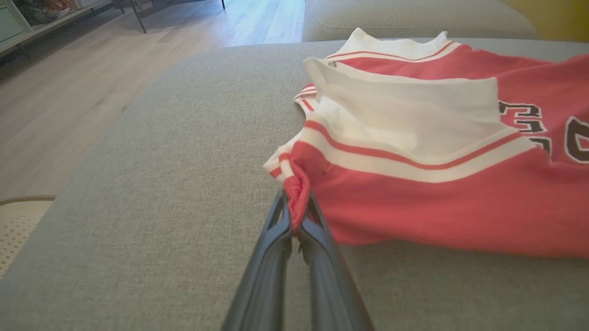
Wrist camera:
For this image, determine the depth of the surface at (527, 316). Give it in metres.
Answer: 0.105 metres.
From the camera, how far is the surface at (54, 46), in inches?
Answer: 61.7 inches.
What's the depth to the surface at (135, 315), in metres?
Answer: 0.121 metres.
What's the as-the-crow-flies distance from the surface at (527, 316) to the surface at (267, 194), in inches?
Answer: 6.2 inches.
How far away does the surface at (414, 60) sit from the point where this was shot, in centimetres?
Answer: 24.9 centimetres.
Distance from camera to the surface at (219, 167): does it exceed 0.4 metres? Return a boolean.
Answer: False
